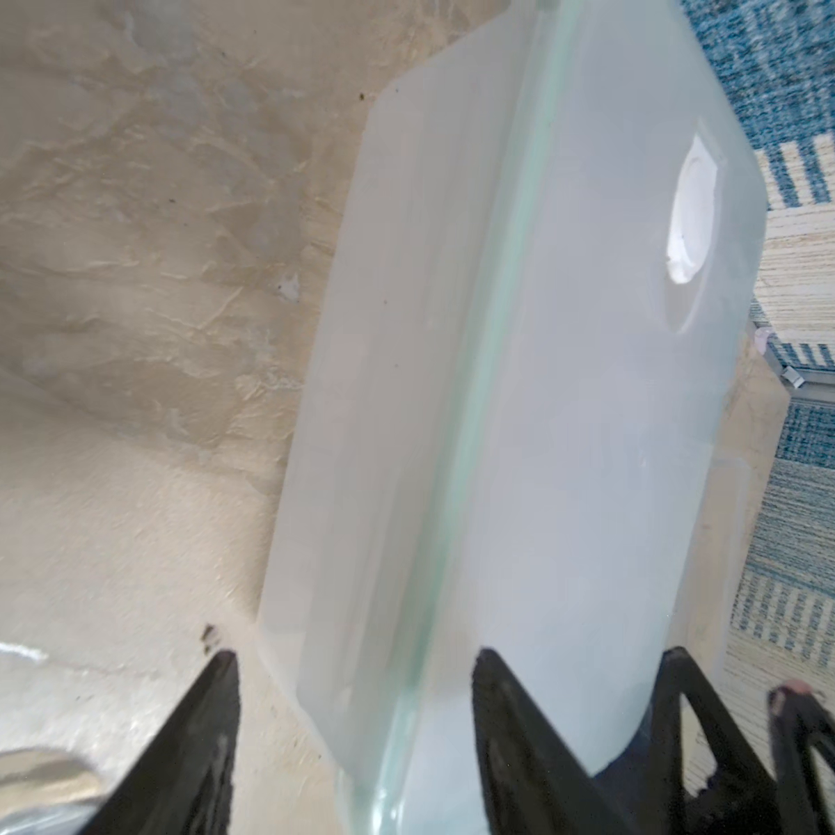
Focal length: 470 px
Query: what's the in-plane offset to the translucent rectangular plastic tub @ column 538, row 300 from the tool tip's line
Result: 1.5 inches to the right and 2.4 inches up should do it.
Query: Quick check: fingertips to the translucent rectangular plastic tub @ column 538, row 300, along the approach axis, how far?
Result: The translucent rectangular plastic tub @ column 538, row 300: 1.4 inches.
